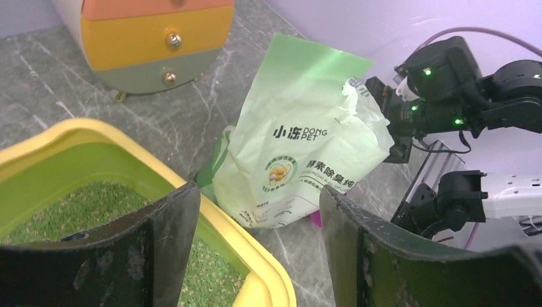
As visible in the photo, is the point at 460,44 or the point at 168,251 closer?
the point at 168,251

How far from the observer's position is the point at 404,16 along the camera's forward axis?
25.54 inches

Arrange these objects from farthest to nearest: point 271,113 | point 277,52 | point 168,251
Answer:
point 271,113 → point 277,52 → point 168,251

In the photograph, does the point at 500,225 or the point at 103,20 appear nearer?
the point at 103,20

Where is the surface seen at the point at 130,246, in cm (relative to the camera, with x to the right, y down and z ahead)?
(-3.9, 2.5, 7.5)

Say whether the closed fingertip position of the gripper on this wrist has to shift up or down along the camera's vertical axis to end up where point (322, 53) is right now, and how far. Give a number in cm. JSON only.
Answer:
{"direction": "up", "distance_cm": 10.4}

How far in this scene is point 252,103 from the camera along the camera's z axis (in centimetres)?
22.4

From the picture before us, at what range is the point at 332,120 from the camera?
291 millimetres

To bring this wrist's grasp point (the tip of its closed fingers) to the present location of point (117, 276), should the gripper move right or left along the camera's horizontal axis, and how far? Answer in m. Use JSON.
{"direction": "left", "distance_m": 0.033}

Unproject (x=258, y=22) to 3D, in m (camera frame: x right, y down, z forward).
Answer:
(-0.032, -0.359, 0.744)

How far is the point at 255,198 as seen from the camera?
29.9 cm

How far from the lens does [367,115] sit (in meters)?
0.310

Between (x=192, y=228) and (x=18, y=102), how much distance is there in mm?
462

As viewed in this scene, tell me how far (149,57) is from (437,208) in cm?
54.8

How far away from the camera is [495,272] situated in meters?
0.037

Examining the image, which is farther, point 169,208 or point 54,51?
point 54,51

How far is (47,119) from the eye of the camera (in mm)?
420

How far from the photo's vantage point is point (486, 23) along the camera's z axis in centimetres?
56.4

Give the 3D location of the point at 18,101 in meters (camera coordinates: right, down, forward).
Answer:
(-0.386, -0.082, 0.418)

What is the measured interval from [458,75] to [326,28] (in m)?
0.517

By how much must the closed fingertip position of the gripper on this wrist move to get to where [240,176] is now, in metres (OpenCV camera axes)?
(-0.027, 0.006, 0.150)

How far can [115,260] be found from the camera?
0.068 m

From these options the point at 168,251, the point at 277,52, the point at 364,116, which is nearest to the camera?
the point at 168,251

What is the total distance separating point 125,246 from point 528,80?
0.434m

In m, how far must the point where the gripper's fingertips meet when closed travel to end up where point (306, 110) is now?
0.138

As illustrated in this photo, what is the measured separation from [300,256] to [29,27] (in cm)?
61.4

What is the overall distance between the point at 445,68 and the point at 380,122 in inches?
4.68
